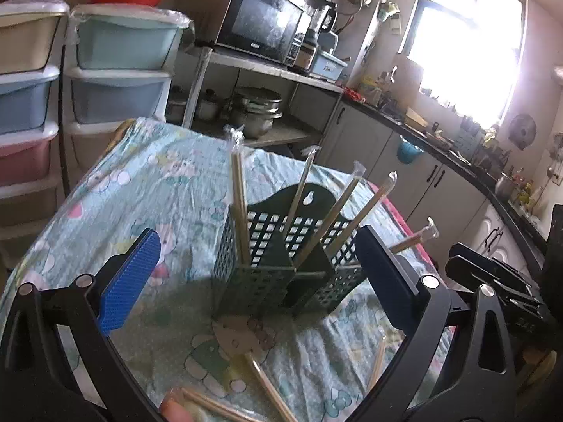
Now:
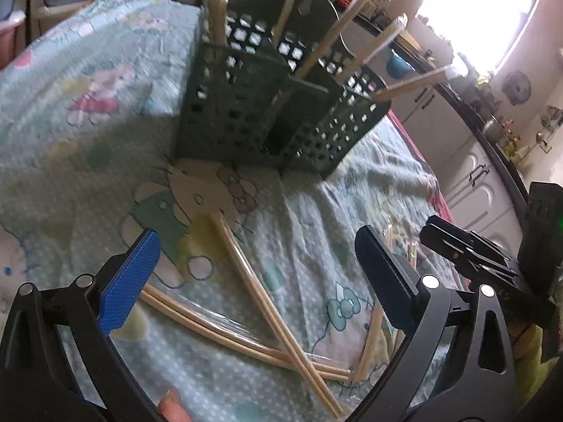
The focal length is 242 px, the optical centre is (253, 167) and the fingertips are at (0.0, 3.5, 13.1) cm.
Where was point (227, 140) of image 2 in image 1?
[253, 305]
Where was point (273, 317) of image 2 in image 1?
[285, 412]
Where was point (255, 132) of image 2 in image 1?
[273, 300]
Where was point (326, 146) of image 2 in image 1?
[328, 296]
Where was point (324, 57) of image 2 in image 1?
[324, 236]
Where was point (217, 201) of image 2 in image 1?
[248, 344]
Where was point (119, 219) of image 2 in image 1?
[183, 359]
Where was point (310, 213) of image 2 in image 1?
[315, 343]
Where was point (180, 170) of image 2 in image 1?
[221, 324]
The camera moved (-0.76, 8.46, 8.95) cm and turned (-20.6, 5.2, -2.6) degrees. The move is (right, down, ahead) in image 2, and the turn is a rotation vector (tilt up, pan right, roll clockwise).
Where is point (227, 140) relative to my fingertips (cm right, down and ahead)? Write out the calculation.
Same point in image 1: (253, 305)
Lens distortion: too large to triangulate
Depth ~ 19.4 cm
Right of the camera = (x - centre x) * depth / focal length = (227 - 253) * 19.4 / 242 = -2.1 cm
Down from the camera = (y - centre y) * depth / focal length = (140 - 167) * 19.4 / 242 = -2.2 cm
From the fingertips = (right, down, depth) - fingertips = (-2.1, -2.2, 19.4) - (0.0, 3.5, 13.1) = (-2.1, -5.7, 6.3) cm
Would closing now pinch that exact spot? no
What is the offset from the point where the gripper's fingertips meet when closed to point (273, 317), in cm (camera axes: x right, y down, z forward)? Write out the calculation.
Same point in image 1: (285, 412)
Lens distortion: too large to triangulate
Depth ~ 13.9 cm
Right of the camera ~ 1.4 cm
Down from the camera ~ 10.1 cm
From the fingertips = (right, down, depth) - fingertips = (1.4, 10.1, 13.9) - (0.0, 3.5, 13.1) = (1.4, 6.6, 0.8) cm
Would closing now pinch that exact spot? no
